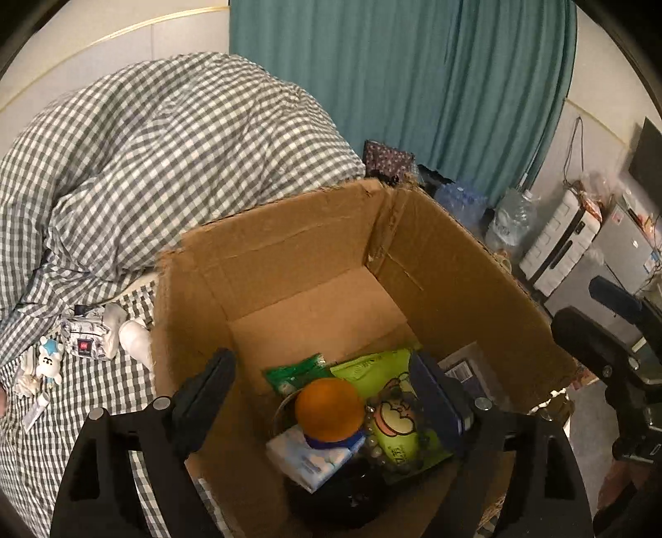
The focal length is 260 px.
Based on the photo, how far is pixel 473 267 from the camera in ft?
0.687

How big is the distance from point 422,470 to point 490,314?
0.527 feet

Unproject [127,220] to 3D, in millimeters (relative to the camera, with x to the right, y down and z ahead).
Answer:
(-253, -82, 255)

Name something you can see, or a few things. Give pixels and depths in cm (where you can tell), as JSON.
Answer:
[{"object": "grey wrapped packet", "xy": [85, 337]}, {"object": "white-blue tissue pack", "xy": [310, 455], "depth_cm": 16.6}, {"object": "small white-blue figurine", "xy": [51, 360]}, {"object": "checked bed sheet", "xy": [83, 397]}, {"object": "green snack bag", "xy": [397, 426], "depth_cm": 20.0}, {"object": "bead bracelet", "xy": [375, 439]}]

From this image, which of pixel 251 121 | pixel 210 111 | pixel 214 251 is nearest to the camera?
pixel 214 251

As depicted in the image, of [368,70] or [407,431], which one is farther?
[368,70]

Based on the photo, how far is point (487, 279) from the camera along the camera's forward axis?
198 mm

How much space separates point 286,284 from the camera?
1.017 ft

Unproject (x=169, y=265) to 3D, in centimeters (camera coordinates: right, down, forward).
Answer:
(-12.2, -1.4, 17.9)

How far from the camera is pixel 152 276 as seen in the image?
34.7 centimetres

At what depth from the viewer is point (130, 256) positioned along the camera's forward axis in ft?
0.928

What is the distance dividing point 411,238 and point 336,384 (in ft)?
0.591

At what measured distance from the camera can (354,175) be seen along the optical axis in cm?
42.9

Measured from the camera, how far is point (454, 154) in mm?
1727

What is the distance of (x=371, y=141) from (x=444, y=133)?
2.260ft

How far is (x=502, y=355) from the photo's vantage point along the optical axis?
19.2 centimetres

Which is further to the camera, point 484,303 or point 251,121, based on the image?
point 251,121

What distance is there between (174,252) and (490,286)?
281mm
